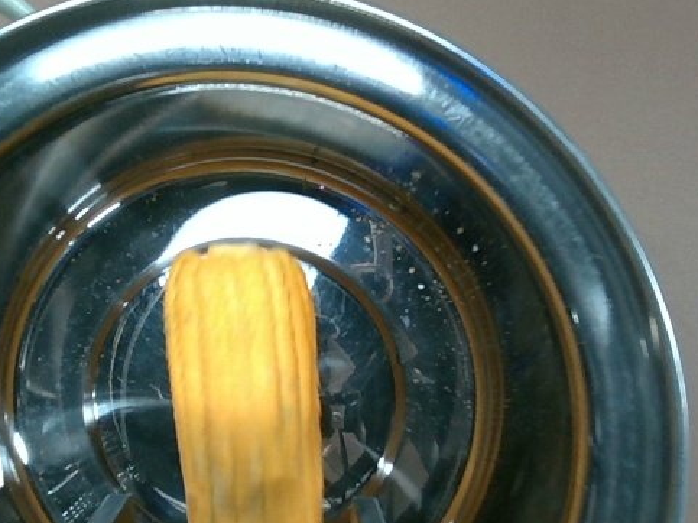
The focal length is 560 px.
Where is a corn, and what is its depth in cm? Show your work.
Location: (242, 451)
Edge pixels: (180, 459), (323, 450)
Apparent size = sqrt((323 - 180)**2 + (459 - 450)**2) = 143 px
True size ~ 4.6 cm
Depth = focal length * true size / apparent size = 560 * 4.6 / 143 = 18.0 cm
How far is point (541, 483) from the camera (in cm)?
17.1
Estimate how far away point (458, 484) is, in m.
0.21
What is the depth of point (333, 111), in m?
0.16
